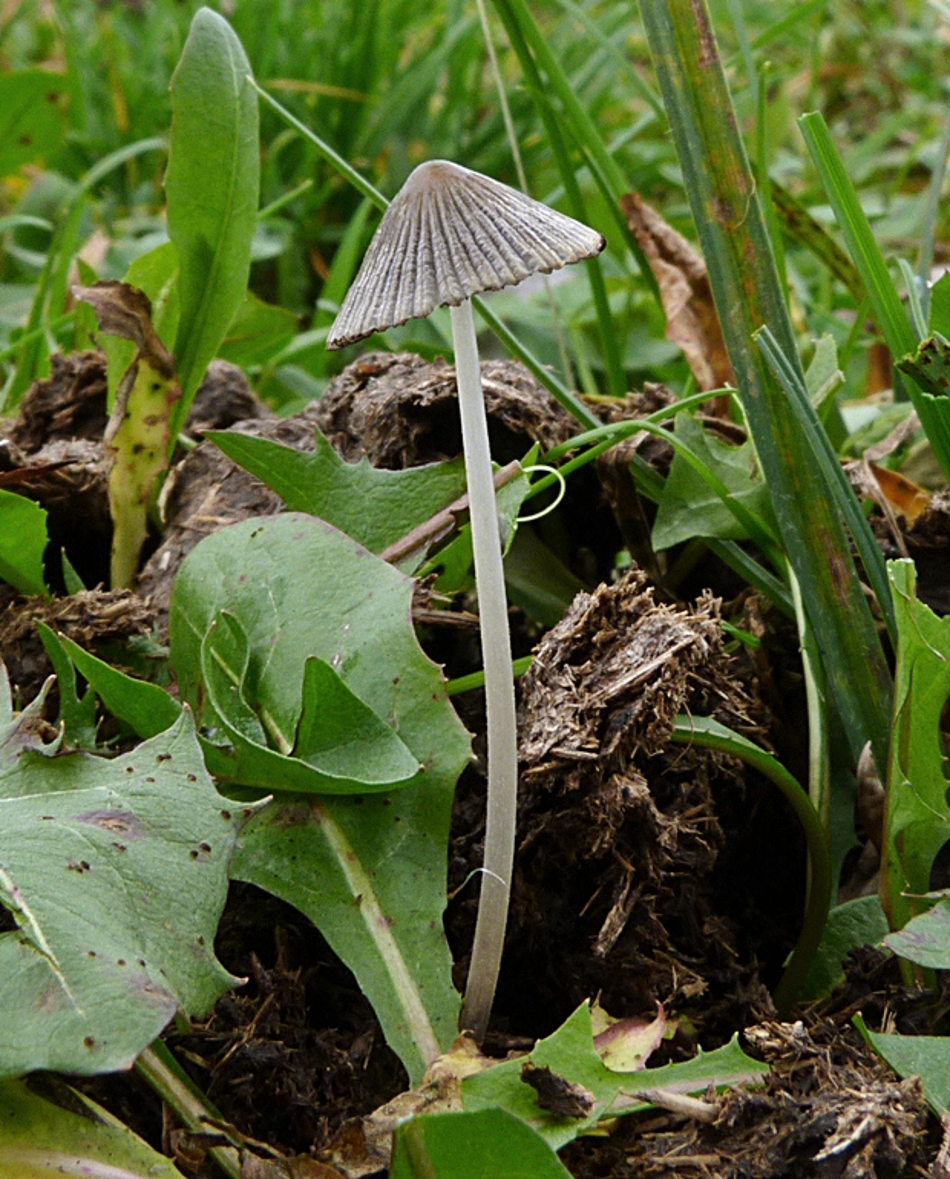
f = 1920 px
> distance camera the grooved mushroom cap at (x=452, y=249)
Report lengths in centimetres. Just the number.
19.0
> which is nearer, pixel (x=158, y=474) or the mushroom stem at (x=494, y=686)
mushroom stem at (x=494, y=686)
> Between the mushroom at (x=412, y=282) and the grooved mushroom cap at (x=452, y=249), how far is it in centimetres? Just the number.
0.5
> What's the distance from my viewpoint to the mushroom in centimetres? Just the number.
19.0
